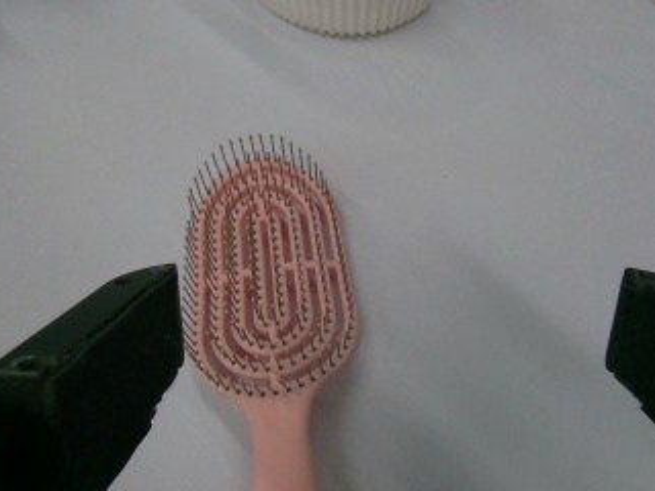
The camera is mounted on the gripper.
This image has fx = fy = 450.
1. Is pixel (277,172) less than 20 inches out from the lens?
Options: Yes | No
Yes
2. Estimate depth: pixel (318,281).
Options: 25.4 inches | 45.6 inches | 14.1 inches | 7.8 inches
7.8 inches
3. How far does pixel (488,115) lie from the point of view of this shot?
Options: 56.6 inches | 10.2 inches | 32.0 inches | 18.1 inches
10.2 inches
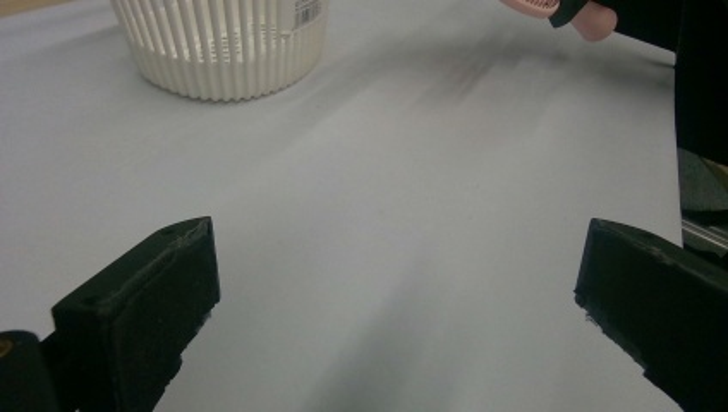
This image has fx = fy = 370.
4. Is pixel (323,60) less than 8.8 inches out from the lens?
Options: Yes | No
No
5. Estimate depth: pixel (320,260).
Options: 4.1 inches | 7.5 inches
7.5 inches
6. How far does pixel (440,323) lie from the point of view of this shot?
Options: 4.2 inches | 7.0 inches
7.0 inches
